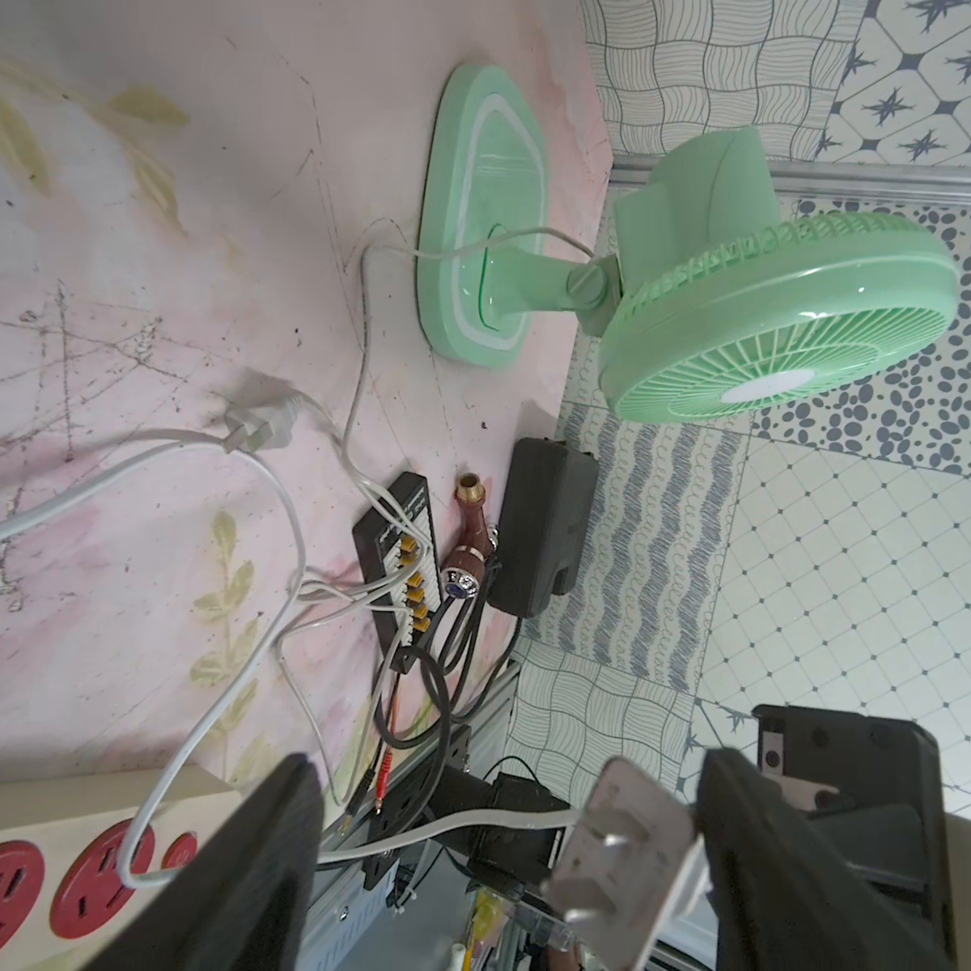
how far do the fingers have to go forward to get to the black connector board at <384, 548>
(in cm) Just the number.
24.6
So is the black connector board at <384, 548> left of the fingers, or right of them?
left
